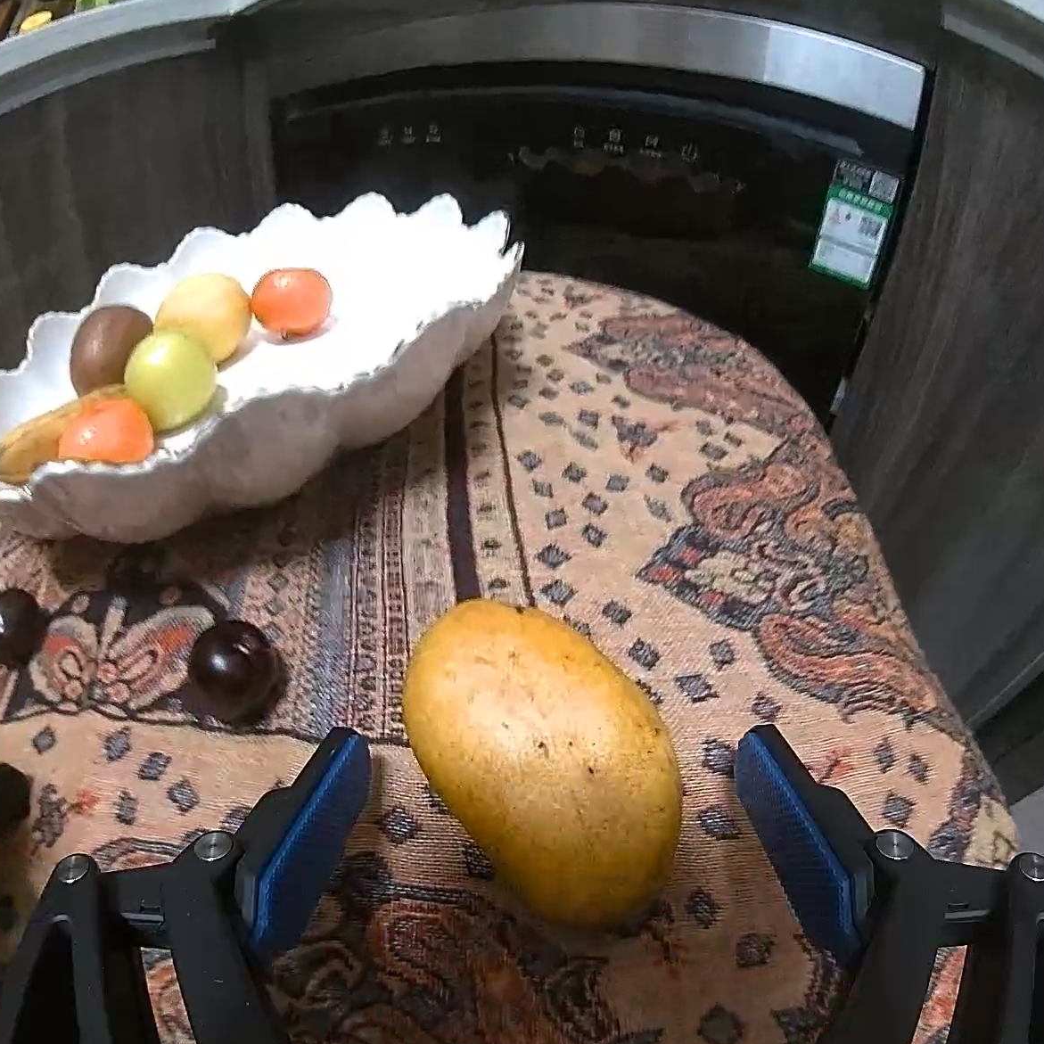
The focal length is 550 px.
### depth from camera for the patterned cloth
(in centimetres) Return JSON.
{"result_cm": 20.9}

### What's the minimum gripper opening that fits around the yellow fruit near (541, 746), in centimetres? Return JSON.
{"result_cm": 4.6}

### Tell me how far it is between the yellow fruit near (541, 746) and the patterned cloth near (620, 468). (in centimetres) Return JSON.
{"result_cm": 13.5}

